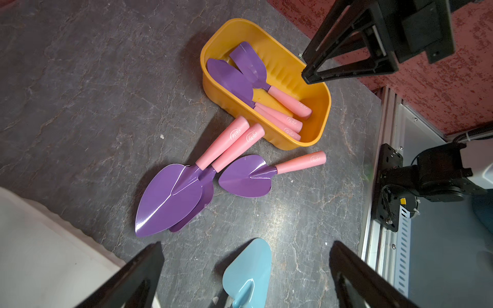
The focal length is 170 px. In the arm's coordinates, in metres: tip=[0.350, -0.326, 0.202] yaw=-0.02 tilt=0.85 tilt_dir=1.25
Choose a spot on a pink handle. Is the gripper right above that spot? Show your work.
Pink handle: at (221, 142)
Where the gripper would land: (204, 228)
Offset right in the picture ≈ 0.012 m
Offset up in the picture ≈ 0.120 m
Picture right, in the arm's axes = (cos(yaw), sin(yaw)) = (cos(-0.02), sin(-0.02)) = (1.000, -0.020)
Picture up, in the arm's axes = (-sin(yaw), cos(yaw)) = (0.020, 1.000)
Move = offset right · picture right + offset up · picture up = 0.012 · (1.000, -0.020) + 0.120 · (0.020, 1.000) = (0.014, 0.120) m
Target = tip + move = (0.350, -0.326) + (0.014, 0.120) = (0.364, -0.206) m
Length of the move = √(0.014² + 0.120²) = 0.121 m
Lined up (within 0.02 m)? 0.121 ≥ 0.02, so no
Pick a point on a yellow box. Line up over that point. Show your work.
Yellow box: at (211, 90)
Where the gripper would land: (204, 228)
Offset right in the picture ≈ -0.009 m (as if seen from straight overhead; perspective puts the point's pixel right of the landing spot)
Offset up in the picture ≈ 0.205 m
Picture right, in the arm's axes = (cos(yaw), sin(yaw)) = (cos(-0.02), sin(-0.02)) = (1.000, -0.020)
Picture up, in the arm's axes = (-sin(yaw), cos(yaw)) = (0.020, 1.000)
Move = offset right · picture right + offset up · picture up = -0.009 · (1.000, -0.020) + 0.205 · (0.020, 1.000) = (-0.005, 0.205) m
Target = tip + move = (0.350, -0.326) + (-0.005, 0.205) = (0.345, -0.121) m
Length of the move = √((-0.005)² + 0.205²) = 0.205 m
Lined up before moving (within 0.02 m)? 0.205 ≥ 0.02, so no
